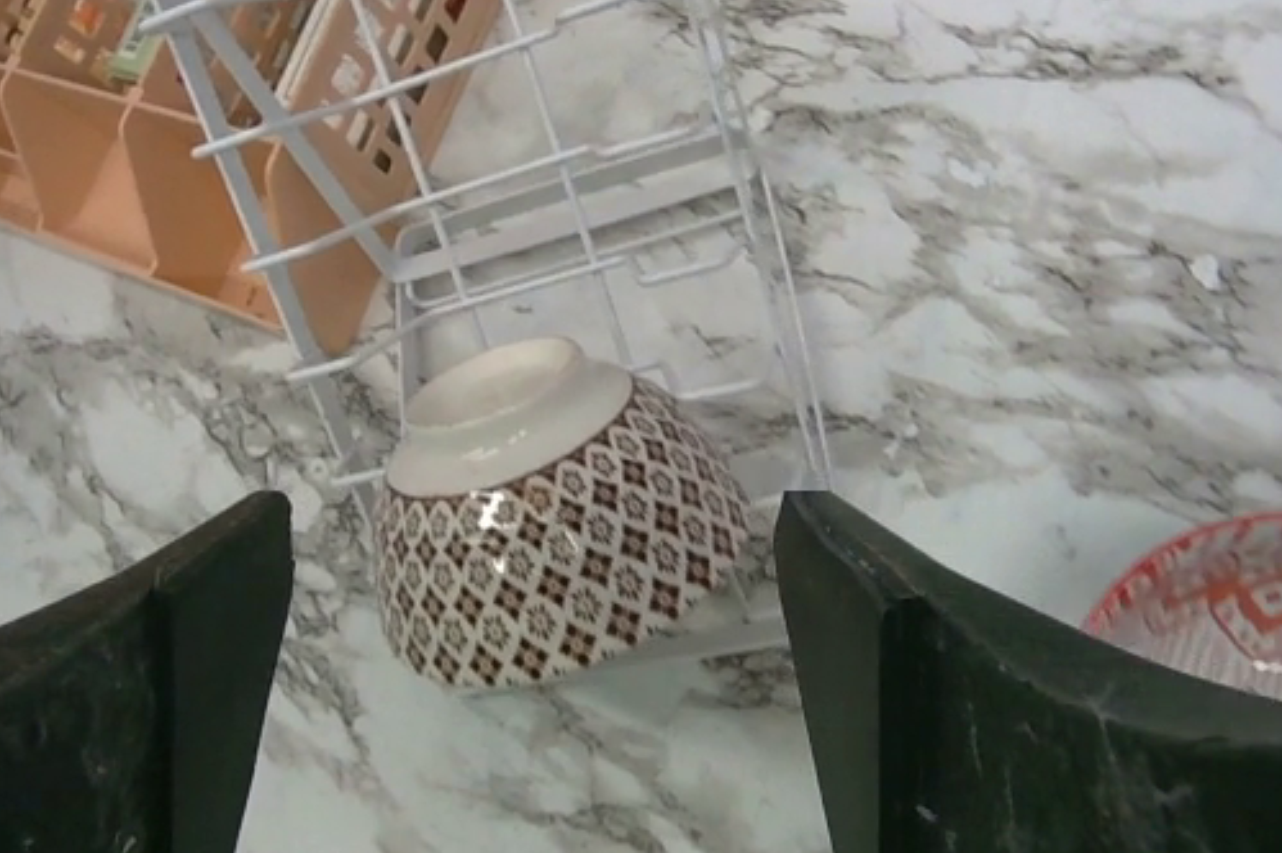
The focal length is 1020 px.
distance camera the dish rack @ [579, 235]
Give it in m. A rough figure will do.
0.42 m

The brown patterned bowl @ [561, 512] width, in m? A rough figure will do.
0.10 m

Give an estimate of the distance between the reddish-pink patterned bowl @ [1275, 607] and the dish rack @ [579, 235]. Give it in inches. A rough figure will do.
11 in

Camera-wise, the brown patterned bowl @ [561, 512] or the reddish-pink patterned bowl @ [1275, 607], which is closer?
The brown patterned bowl

